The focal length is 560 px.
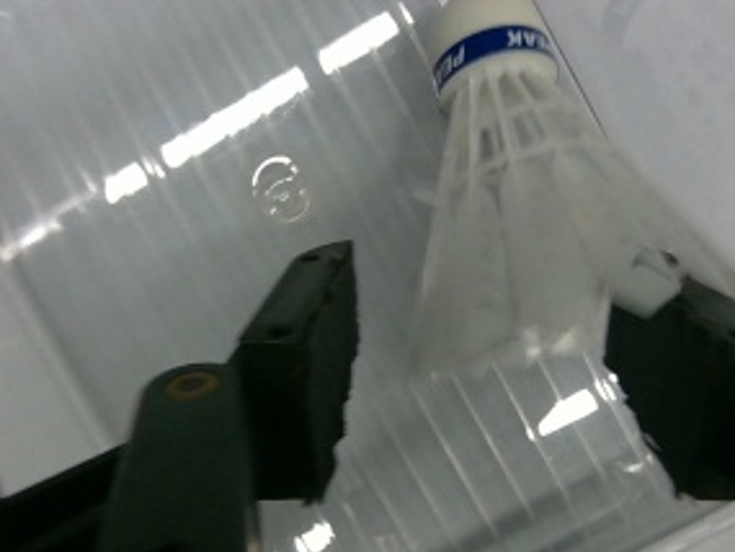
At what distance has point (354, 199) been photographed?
0.141 metres

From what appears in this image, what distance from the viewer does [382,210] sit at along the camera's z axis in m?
0.140

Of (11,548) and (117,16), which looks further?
(117,16)

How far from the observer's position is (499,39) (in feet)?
0.322

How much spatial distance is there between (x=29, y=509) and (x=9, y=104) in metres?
0.120

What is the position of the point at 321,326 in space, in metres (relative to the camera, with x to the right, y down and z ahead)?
(-0.006, 0.007, 0.083)

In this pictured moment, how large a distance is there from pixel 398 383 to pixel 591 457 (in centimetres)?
5.3

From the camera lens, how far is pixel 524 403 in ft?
0.454

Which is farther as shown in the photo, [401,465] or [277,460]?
[401,465]

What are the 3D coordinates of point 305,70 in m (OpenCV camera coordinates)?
(-0.015, -0.051, 0.140)

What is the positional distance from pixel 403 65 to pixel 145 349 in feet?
0.320

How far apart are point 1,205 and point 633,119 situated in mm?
160

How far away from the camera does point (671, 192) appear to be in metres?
0.128

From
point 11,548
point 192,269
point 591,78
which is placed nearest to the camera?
point 11,548

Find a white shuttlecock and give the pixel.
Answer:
[519,217]

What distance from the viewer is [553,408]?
137 mm

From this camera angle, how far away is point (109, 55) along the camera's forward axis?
14.6 cm

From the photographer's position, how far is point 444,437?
142 millimetres
